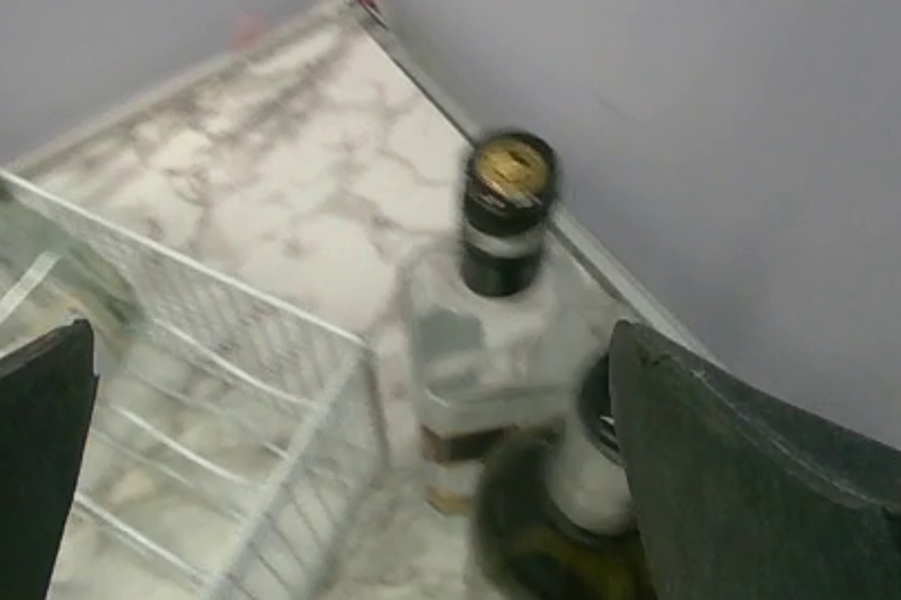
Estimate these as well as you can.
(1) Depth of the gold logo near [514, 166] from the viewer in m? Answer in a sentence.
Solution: From the viewpoint of this photo, the gold logo near [514, 166] is 0.246 m away.
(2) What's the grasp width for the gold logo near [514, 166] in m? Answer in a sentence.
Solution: The gold logo near [514, 166] is roughly 0.019 m across.
